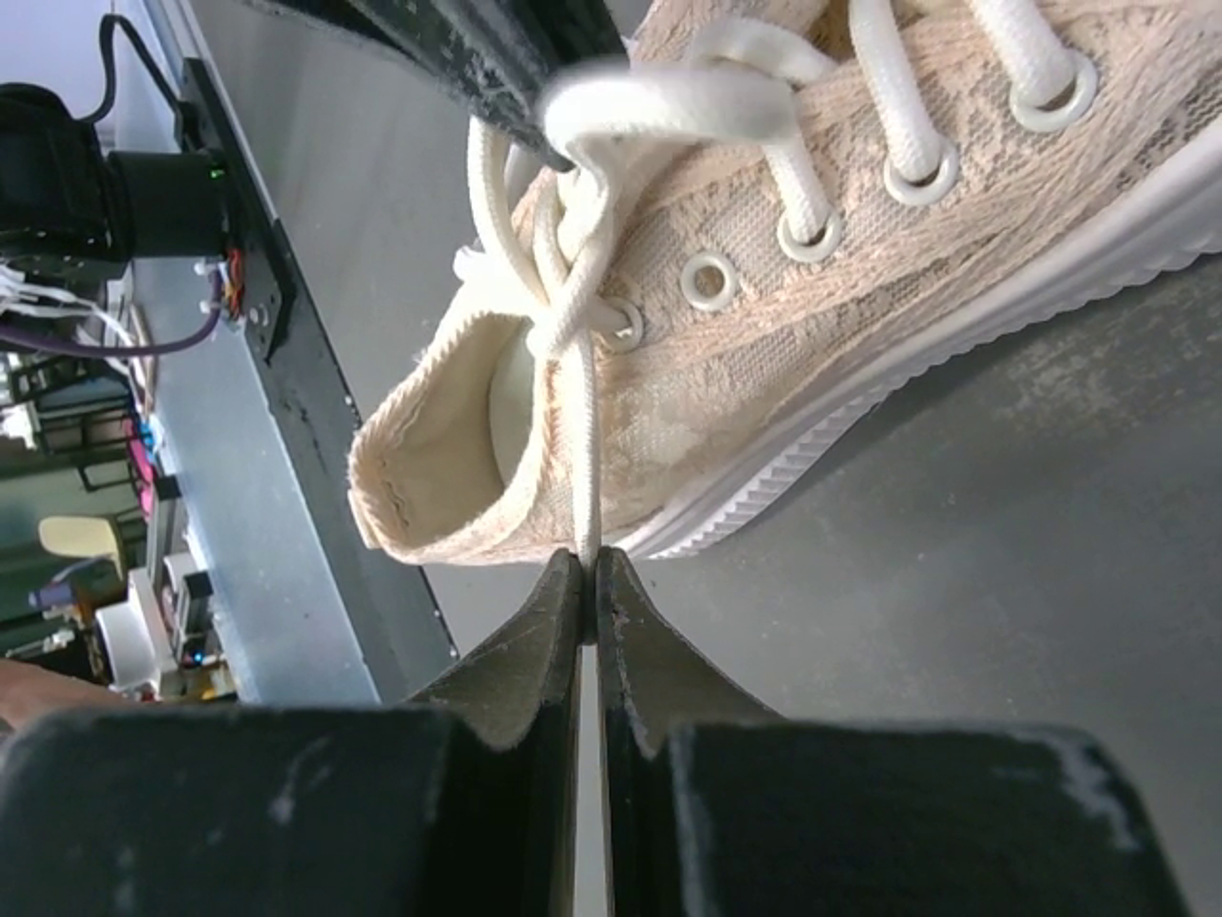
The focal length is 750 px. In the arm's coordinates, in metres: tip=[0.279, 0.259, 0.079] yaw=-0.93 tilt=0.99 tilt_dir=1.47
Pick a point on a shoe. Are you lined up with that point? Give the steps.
Shoe: at (787, 228)
Where the gripper would land if lowered vertically: (691, 531)
Offset right in the image ≈ 0.038 m
Offset up in the image ≈ 0.064 m
Image right, in the arm's axes = (cos(yaw), sin(yaw)) = (cos(-0.93), sin(-0.93)) = (0.598, -0.802)
Image up, in the arm's axes = (-sin(yaw), cos(yaw)) = (0.802, 0.598)
Move = offset right * image right + offset up * image up = 0.038 * (0.598, -0.802) + 0.064 * (0.802, 0.598) = (0.074, 0.008) m
Goal = tip + move = (0.279, 0.259) + (0.074, 0.008) = (0.353, 0.267) m
Distance to move = sqrt(0.074^2 + 0.008^2) = 0.074 m
Lined up (within 0.02 m)? 0.074 >= 0.02, so no
